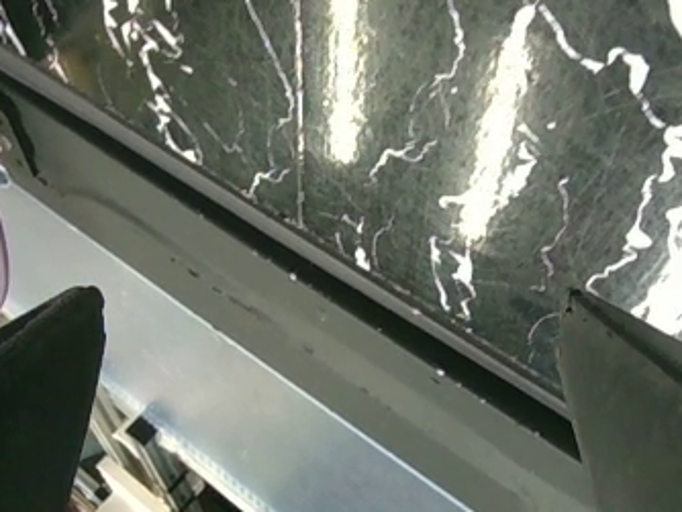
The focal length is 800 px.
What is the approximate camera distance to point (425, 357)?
1.227 ft

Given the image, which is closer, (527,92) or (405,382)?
(527,92)

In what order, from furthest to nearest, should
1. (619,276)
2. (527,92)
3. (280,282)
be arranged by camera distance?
1. (280,282)
2. (619,276)
3. (527,92)

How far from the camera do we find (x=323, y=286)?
0.386 meters

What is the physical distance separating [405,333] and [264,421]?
0.838 feet

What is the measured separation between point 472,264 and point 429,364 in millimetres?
89

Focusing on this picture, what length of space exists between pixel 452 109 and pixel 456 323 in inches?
4.55

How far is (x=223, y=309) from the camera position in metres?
0.483

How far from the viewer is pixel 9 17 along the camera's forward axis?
40.2cm

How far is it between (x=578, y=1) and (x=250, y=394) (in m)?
0.431

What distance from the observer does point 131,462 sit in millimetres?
1029

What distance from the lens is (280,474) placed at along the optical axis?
0.670 metres

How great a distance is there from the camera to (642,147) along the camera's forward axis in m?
0.209

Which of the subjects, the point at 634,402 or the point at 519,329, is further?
the point at 519,329

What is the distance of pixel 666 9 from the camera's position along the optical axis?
17.8cm

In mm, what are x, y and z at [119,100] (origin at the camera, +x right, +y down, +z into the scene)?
(-109, -77, 389)

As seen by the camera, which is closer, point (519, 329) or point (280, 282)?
point (519, 329)

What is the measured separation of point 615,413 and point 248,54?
21.2cm

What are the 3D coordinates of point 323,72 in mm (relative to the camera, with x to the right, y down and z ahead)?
(-6, -63, 271)

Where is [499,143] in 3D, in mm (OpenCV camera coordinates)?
(48, -34, 243)

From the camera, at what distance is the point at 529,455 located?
14.60 inches

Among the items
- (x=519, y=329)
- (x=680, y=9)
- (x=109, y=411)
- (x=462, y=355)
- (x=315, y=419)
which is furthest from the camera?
(x=109, y=411)

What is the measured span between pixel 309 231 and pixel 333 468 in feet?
0.861
